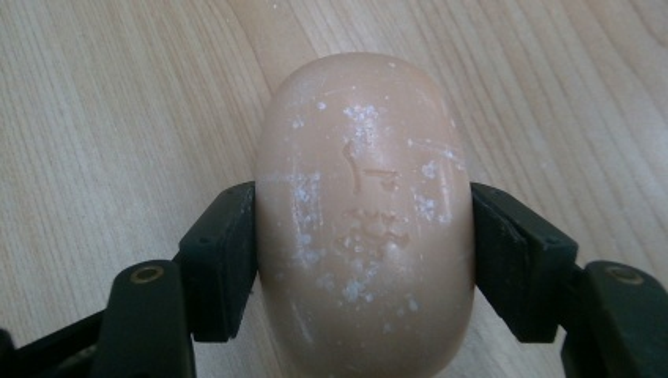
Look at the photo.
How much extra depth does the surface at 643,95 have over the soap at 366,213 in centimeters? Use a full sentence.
The front-to-back separation from the soap at 366,213 back to the surface at 643,95 is 4.8cm.

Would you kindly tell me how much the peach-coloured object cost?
I'm sorry, but I can't tell its price from the photo.

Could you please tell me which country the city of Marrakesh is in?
Morocco

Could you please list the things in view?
A bar of soap, black gripper jaws and a wood-grain surface.

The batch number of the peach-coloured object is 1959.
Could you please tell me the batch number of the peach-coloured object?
1959

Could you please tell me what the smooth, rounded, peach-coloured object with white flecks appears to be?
It looks like a bar of soap.

